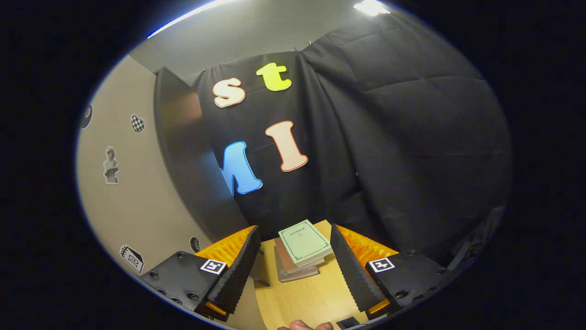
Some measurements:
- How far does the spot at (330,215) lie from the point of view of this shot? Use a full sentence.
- The spot at (330,215) lies at roughly 90.5 cm from the camera.
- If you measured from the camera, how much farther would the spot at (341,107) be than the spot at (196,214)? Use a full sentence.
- The extra depth of the spot at (341,107) over the spot at (196,214) is 46.1 cm.
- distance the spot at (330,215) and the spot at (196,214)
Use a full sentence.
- The distance of the spot at (330,215) from the spot at (196,214) is about 82.0 cm.
